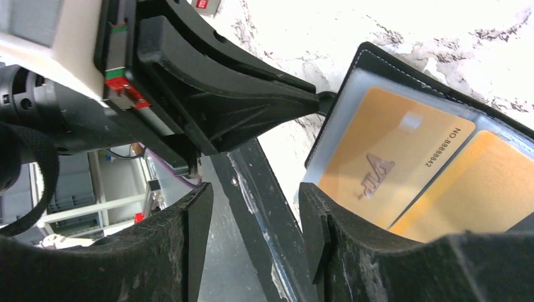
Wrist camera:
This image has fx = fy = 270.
Prompt: Tell me: which way should the gripper move sideways to avoid the gold credit card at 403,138, left or right?
Response: Left.

Prompt: Based on the image, should the gripper go right or left to steer clear of the card holder at 417,128?
Response: Left.

